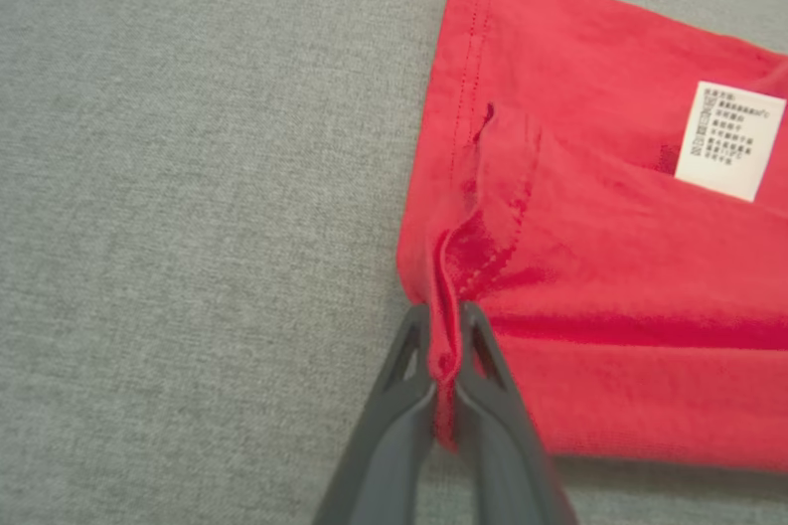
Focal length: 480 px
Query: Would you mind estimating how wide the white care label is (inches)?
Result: 1.1in
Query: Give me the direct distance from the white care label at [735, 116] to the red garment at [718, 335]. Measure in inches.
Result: 2.9in
